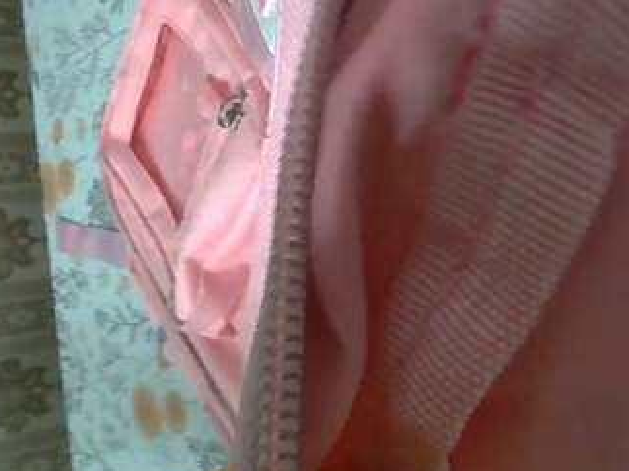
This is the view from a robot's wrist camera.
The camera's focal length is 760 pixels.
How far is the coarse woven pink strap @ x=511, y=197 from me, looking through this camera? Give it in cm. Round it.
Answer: 9cm.
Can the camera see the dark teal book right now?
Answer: No.
